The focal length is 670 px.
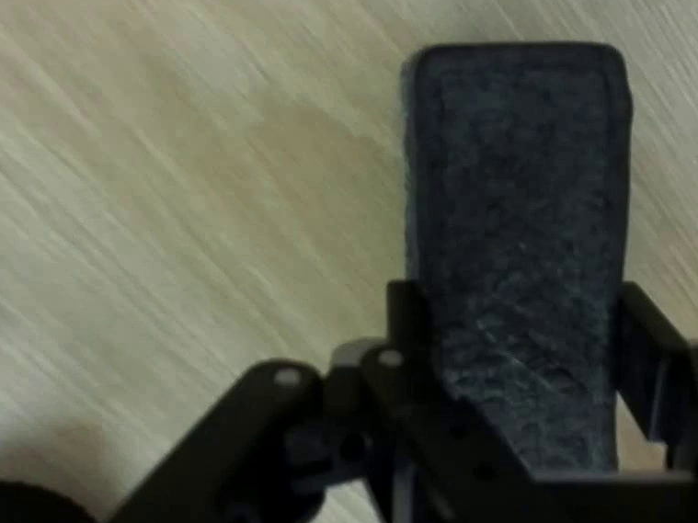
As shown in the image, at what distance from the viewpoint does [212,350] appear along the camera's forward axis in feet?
0.673

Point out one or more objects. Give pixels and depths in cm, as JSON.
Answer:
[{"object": "flat black duster", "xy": [520, 146], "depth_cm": 14.6}]

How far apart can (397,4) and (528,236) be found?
2.91 inches

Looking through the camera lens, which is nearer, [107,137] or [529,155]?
[529,155]

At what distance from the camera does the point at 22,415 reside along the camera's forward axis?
20.6cm

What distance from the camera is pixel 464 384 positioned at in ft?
0.512

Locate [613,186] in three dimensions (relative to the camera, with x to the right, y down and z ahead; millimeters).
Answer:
(59, -17, 147)

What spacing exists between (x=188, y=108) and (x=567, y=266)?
10.5 centimetres

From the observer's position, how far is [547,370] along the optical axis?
6.03 inches

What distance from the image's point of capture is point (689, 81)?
0.192 metres

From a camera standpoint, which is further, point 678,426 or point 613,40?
point 613,40

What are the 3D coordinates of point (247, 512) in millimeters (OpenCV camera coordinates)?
(-14, 35, 96)

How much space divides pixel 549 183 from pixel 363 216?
64mm

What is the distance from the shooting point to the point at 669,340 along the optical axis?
0.131m

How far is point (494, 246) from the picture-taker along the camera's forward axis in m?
0.149

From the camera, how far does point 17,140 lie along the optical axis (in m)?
0.179

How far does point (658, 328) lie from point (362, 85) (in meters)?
0.098

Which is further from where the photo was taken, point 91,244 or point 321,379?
point 91,244
